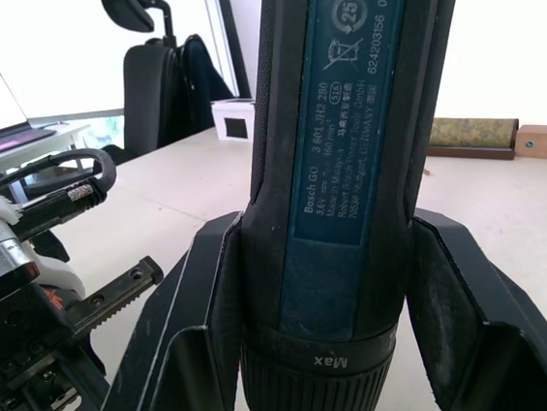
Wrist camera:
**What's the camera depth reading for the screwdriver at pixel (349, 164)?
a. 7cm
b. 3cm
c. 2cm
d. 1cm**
a.

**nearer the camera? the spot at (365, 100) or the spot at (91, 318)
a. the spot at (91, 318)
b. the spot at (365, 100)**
b.

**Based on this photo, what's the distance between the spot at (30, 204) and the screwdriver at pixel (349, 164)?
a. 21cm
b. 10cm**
b.

